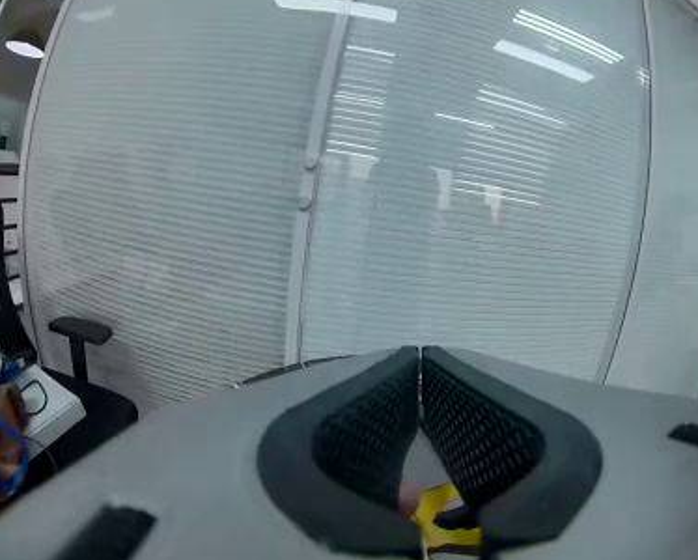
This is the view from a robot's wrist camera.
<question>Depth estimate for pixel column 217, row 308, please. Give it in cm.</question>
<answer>77.5 cm, roughly.</answer>
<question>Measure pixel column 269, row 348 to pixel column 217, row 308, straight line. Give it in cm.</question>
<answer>Just about 17.3 cm.</answer>
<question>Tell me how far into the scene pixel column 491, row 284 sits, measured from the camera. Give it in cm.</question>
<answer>Estimated at 70.7 cm.</answer>
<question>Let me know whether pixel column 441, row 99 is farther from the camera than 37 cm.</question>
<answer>yes</answer>
